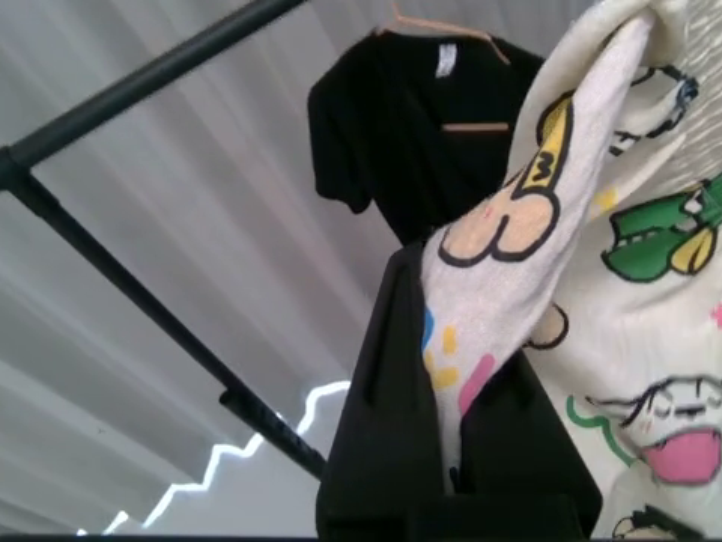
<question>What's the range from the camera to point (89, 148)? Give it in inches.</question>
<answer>approximately 38.1 in</answer>
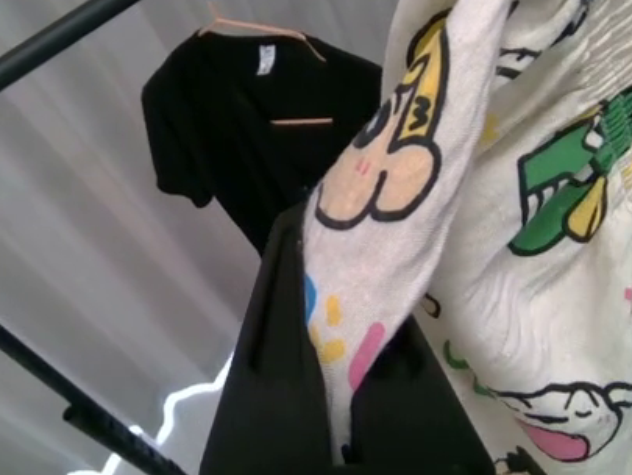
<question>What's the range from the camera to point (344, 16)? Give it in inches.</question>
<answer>approximately 47.1 in</answer>
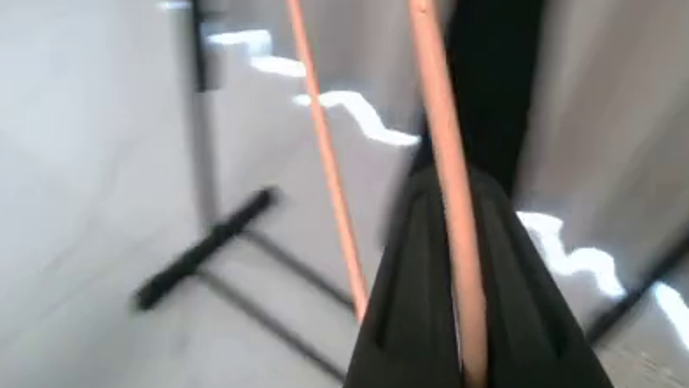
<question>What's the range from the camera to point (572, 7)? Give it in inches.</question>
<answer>approximately 41.1 in</answer>
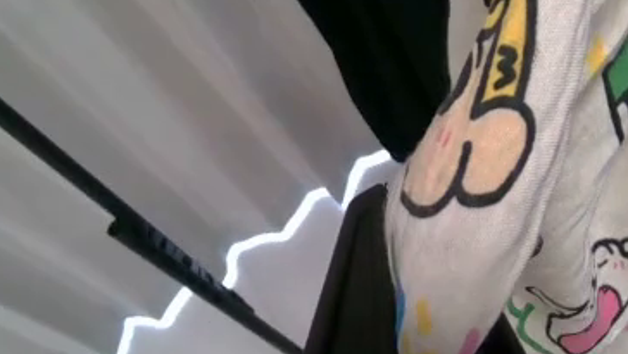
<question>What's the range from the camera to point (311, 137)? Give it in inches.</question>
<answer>approximately 57.5 in</answer>
